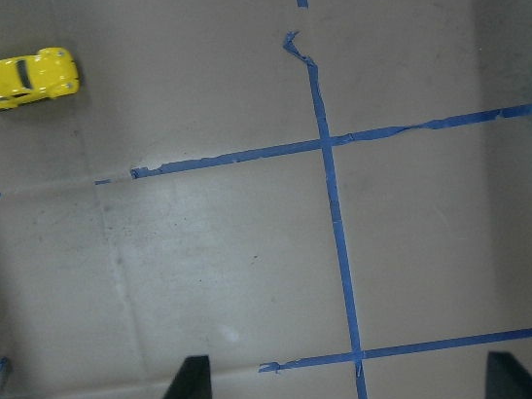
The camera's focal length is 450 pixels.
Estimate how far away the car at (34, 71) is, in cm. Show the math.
True span ≈ 4.4 cm
Endpoints: (30, 54), (41, 100)
Span in the image = √((41 − 30)² + (100 − 54)²) = 47 px
Depth = focal length × true span / span in the image = 450 × 4.4 / 47 = 42.1 cm
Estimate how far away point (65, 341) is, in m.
0.52
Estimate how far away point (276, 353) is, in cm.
51.0
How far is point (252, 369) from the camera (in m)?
0.52
